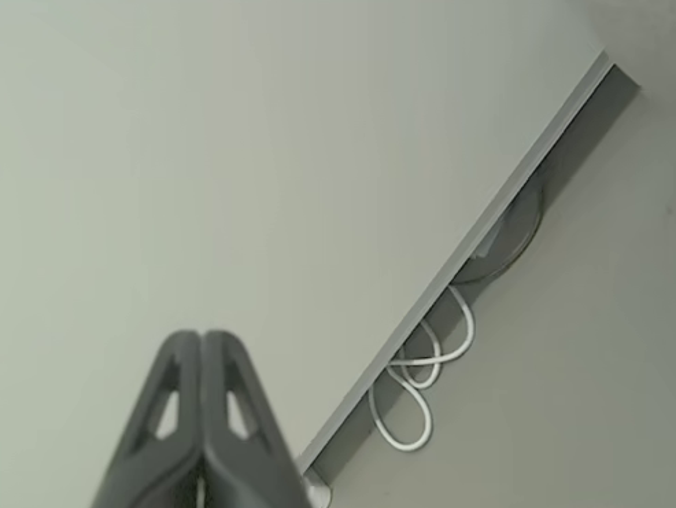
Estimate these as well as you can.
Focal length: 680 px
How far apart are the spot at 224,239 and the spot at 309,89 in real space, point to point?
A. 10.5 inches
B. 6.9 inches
B.
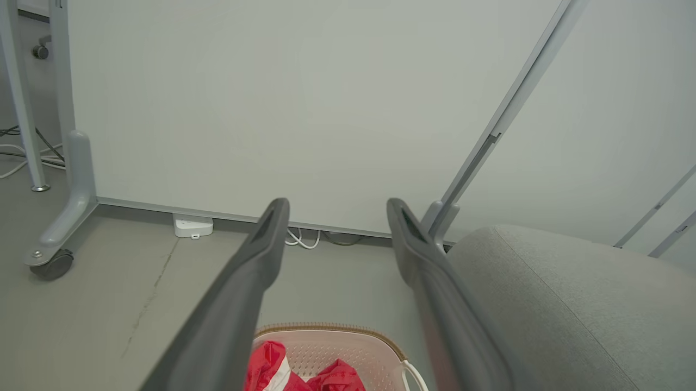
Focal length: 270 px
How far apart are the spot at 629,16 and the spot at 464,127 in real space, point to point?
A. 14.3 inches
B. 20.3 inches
B.
